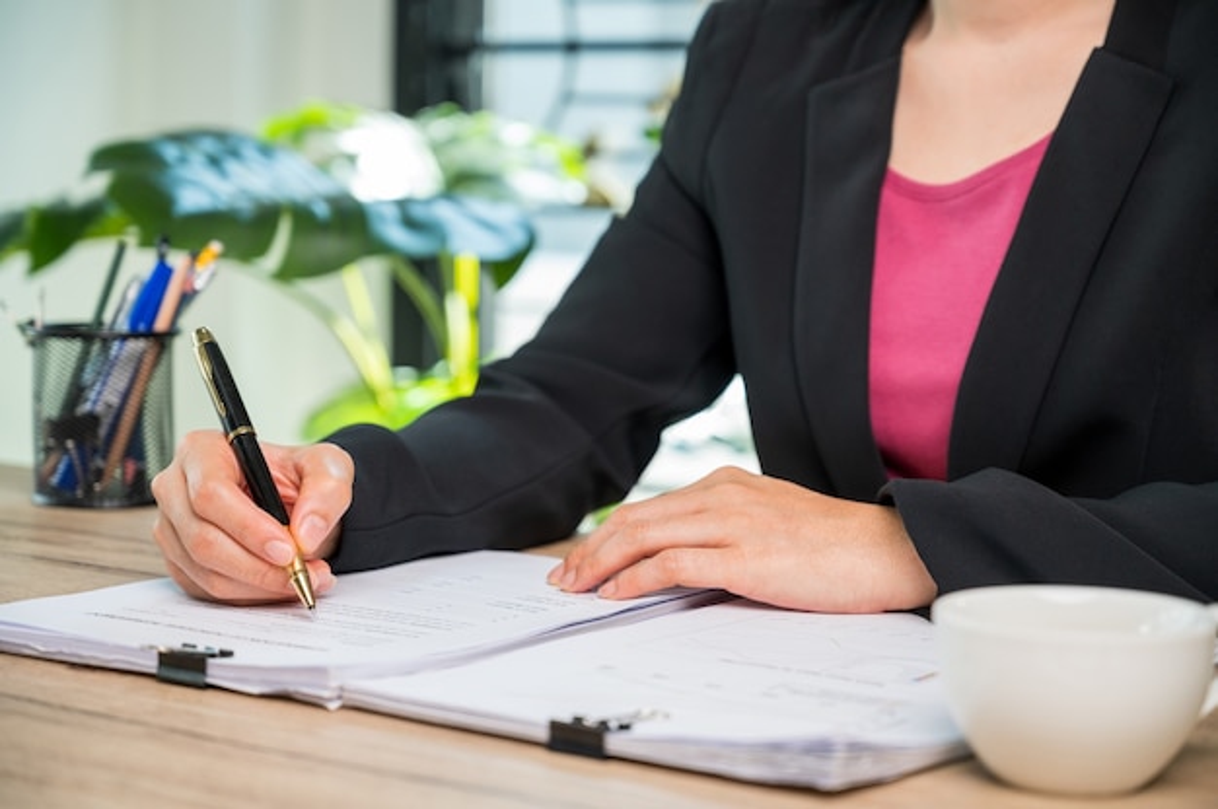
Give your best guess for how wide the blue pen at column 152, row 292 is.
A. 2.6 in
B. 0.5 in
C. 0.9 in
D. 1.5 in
B.

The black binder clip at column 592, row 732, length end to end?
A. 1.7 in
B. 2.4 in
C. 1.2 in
A.

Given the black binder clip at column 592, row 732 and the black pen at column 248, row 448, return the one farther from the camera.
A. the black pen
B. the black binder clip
A.

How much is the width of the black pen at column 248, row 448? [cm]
1.1 cm

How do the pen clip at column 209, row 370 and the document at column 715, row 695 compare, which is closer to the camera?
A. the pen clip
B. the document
B.

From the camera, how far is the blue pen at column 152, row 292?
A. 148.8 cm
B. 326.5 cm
A.

